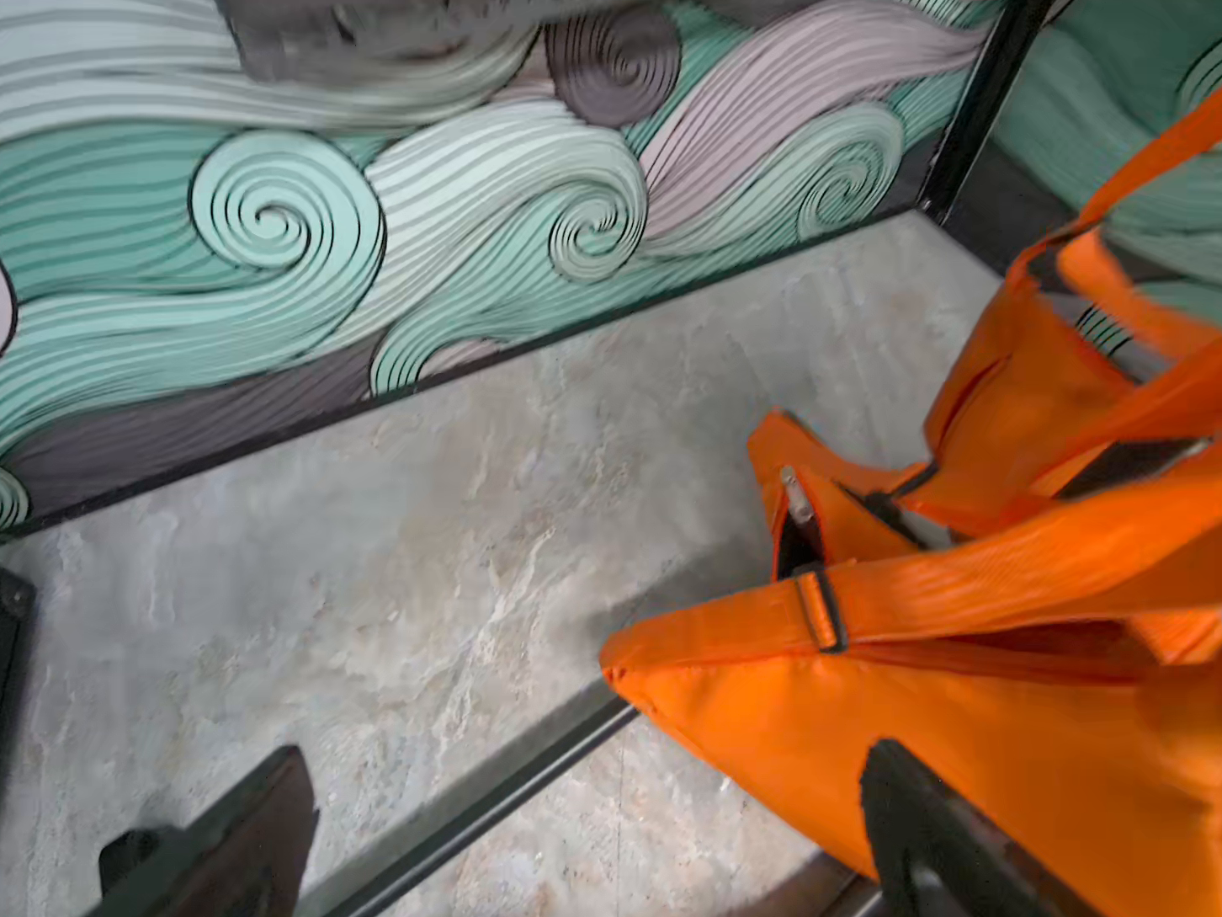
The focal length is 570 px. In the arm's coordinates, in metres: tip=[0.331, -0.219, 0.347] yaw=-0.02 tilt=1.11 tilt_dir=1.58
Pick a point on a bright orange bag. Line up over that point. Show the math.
Bright orange bag: at (1164, 749)
Going straight down, the gripper lands at: (616, 858)
Offset right in the image ≈ 0.146 m
Offset up in the image ≈ 0.010 m
Image right, in the arm's axes = (cos(yaw), sin(yaw)) = (cos(-0.02), sin(-0.02)) = (1.000, -0.020)
Image up, in the arm's axes = (-sin(yaw), cos(yaw)) = (0.020, 1.000)
Move = offset right · image right + offset up · image up = 0.146 · (1.000, -0.020) + 0.010 · (0.020, 1.000) = (0.146, 0.007) m
Goal = tip + move = (0.331, -0.219) + (0.146, 0.007) = (0.477, -0.212) m
Length of the move = √(0.146² + 0.007²) = 0.146 m
Lined up already (within 0.02 m)? 0.146 ≥ 0.02, so no
